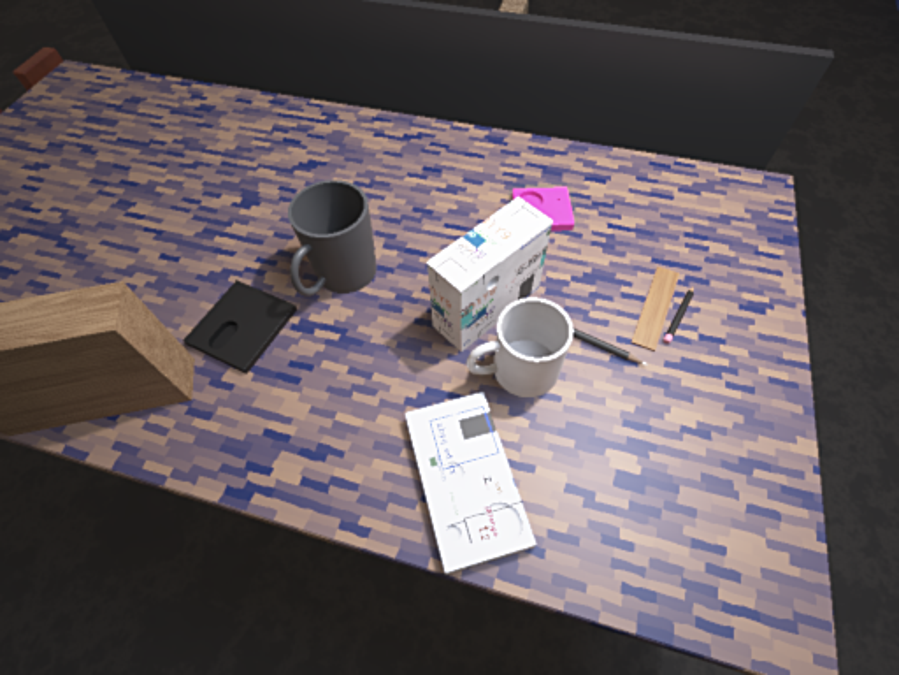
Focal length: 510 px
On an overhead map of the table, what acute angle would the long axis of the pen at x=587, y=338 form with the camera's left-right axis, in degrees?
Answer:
30
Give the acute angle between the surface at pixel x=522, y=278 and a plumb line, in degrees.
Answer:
0
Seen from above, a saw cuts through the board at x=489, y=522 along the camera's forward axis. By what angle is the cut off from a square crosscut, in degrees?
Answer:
74
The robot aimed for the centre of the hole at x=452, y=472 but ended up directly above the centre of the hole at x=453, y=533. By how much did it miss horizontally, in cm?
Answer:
6
